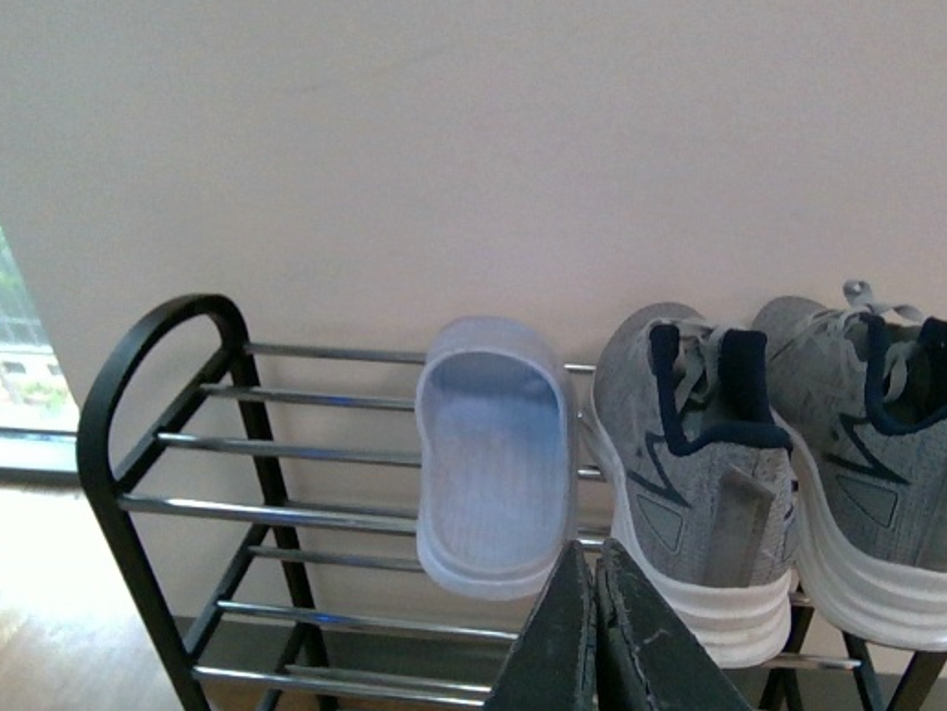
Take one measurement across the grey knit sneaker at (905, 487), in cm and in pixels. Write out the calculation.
Actual size: about 18.5 cm
Endpoints: (870, 291), (934, 649)
Apparent size = sqrt((934 - 870)^2 + (649 - 291)^2) = 364 px
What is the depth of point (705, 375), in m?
0.388
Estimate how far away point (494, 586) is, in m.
0.350
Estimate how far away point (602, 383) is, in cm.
42.7
